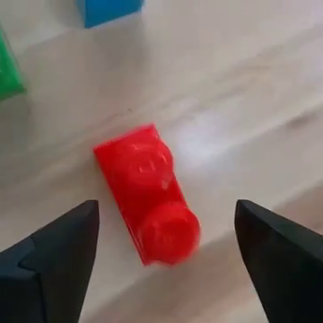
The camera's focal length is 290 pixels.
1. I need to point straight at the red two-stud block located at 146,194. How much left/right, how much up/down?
Left 0.9cm and up 0.2cm
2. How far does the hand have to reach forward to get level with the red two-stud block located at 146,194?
1.3cm
